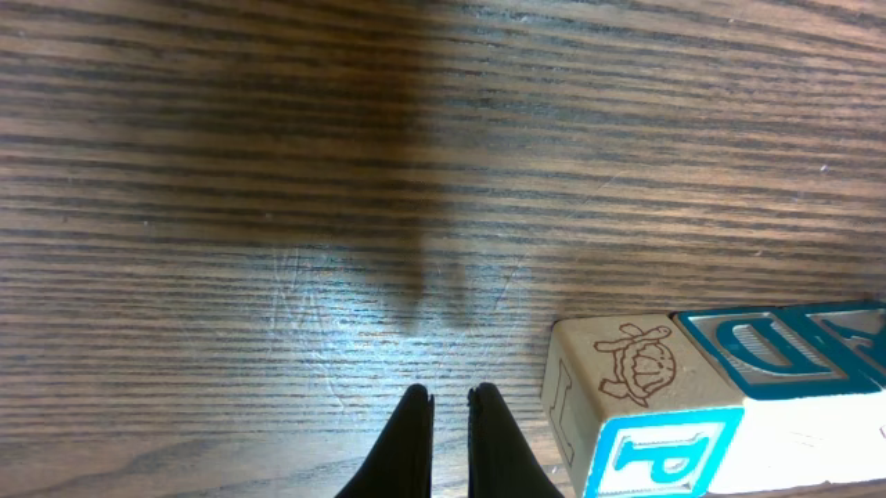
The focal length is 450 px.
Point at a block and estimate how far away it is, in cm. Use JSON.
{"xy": [644, 410], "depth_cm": 8.6}
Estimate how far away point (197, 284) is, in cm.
9.5
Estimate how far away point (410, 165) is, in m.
0.088
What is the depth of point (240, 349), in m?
0.104
